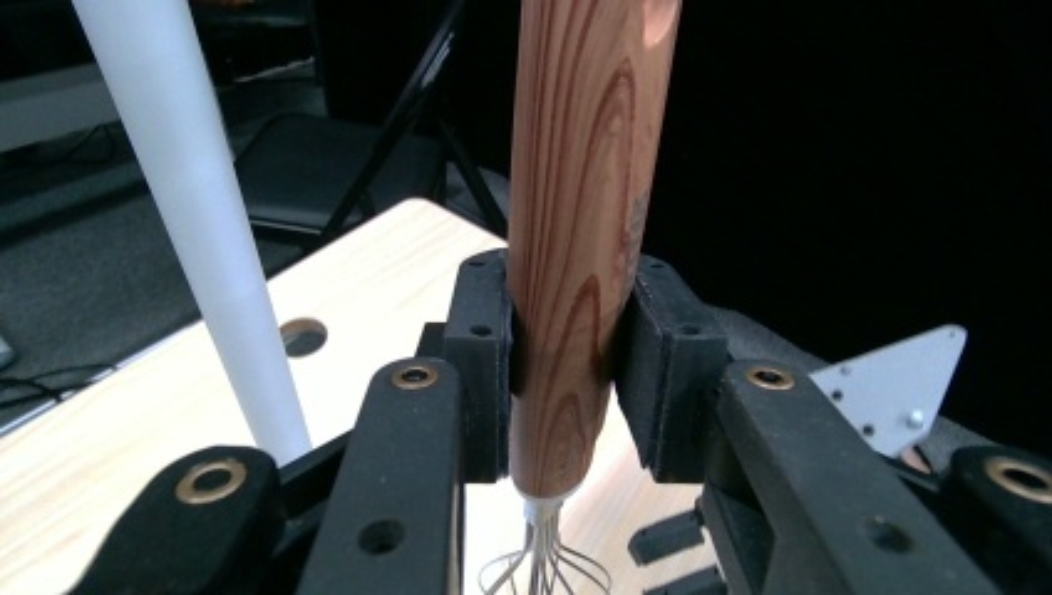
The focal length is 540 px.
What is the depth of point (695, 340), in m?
0.079
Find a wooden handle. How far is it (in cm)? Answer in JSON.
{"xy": [596, 43], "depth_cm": 7.1}
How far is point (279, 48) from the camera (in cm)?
214.3
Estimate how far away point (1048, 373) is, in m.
1.118
